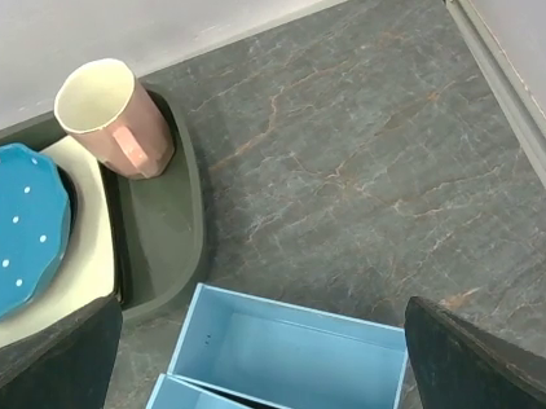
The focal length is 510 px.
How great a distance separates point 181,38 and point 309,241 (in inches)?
12.40

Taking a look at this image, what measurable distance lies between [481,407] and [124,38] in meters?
0.600

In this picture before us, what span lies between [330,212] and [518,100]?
208 millimetres

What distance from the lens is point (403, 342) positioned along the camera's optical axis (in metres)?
0.373

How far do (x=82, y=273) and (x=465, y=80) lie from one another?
419 mm

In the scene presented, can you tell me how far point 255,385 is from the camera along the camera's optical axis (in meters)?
0.418

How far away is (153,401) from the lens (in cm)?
36.0

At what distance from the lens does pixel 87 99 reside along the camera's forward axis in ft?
1.588

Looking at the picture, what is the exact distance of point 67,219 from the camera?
1.572ft

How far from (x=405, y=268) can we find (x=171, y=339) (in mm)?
222

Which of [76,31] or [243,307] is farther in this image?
[76,31]

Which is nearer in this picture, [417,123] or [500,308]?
[500,308]

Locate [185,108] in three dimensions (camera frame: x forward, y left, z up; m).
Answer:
(0.585, 0.100, 0.109)

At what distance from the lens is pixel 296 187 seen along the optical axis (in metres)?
0.502

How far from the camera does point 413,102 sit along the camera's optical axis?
51.3 cm

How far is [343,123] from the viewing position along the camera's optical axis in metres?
0.523

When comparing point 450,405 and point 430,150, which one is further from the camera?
point 430,150

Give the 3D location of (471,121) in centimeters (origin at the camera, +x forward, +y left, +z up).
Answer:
(48.7, -18.9, 7.9)

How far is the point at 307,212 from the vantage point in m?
0.486

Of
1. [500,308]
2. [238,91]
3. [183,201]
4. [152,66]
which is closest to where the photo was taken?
[500,308]

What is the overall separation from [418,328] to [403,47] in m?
0.469

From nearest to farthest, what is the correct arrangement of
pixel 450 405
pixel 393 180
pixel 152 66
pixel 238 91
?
pixel 450 405, pixel 393 180, pixel 238 91, pixel 152 66

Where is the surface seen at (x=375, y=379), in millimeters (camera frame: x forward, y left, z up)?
(396, -82, -140)
